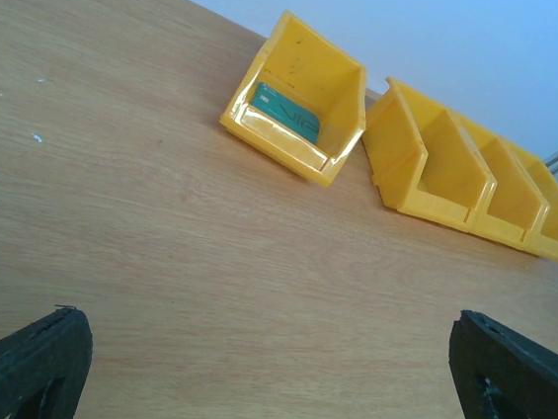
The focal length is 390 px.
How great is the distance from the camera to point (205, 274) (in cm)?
27.6

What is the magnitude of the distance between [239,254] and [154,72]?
20.5cm

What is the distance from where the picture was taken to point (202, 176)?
327 millimetres

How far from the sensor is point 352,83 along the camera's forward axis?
0.451 m

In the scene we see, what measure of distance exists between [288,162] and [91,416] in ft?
0.809

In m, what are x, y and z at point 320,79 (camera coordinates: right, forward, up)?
(0.051, 0.472, 0.160)

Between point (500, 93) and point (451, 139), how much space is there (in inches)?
10.59

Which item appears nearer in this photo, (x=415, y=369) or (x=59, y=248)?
(x=59, y=248)

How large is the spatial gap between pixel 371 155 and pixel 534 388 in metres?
0.444

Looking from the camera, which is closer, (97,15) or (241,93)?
(241,93)

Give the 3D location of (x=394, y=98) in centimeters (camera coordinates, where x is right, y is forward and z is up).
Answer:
(14.0, 46.9, 13.5)

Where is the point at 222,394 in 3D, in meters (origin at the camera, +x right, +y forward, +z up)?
(-0.034, 0.235, -0.111)

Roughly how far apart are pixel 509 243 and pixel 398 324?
0.854ft

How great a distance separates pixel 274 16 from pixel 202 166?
0.308 metres

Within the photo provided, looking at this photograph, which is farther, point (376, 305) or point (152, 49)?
point (152, 49)

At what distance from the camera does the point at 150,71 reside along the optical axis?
0.369 metres

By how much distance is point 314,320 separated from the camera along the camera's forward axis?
1.001 ft

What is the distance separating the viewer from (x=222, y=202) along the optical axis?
32.4 centimetres

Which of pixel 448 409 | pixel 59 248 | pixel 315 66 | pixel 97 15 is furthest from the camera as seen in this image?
pixel 315 66

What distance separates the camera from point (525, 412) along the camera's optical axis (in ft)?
0.230

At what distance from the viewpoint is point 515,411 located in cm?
8.2

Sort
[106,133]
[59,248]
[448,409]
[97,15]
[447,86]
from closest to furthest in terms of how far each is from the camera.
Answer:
[59,248], [106,133], [448,409], [97,15], [447,86]

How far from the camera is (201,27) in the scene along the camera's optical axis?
469 mm
